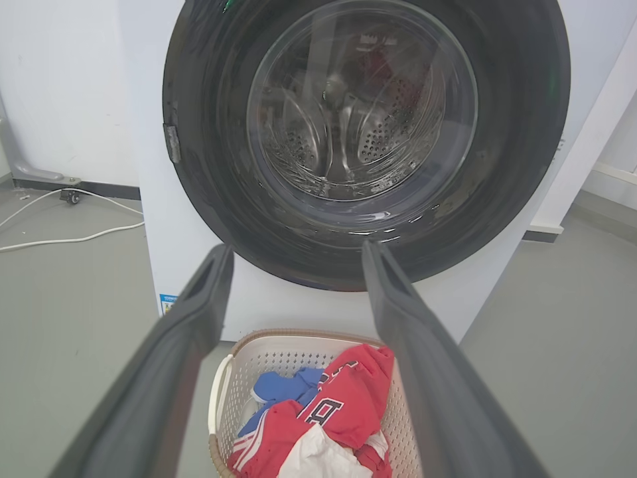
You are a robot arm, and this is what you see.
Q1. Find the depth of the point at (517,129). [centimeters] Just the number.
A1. 40.3

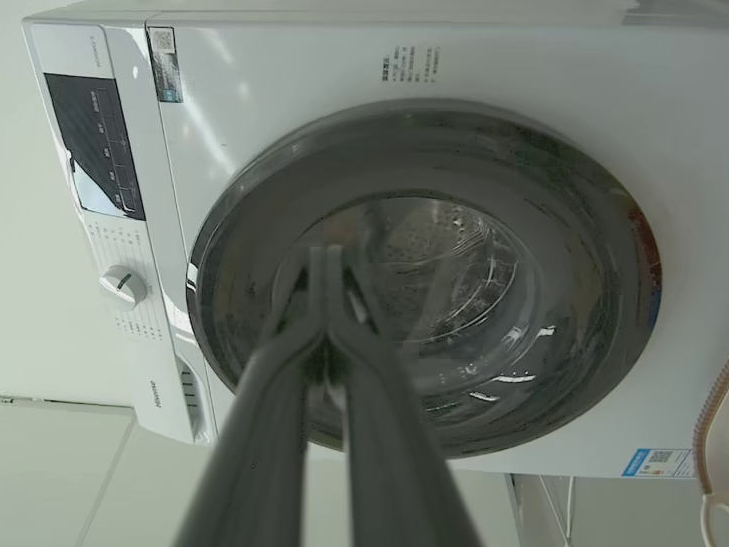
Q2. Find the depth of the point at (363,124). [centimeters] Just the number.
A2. 40.0

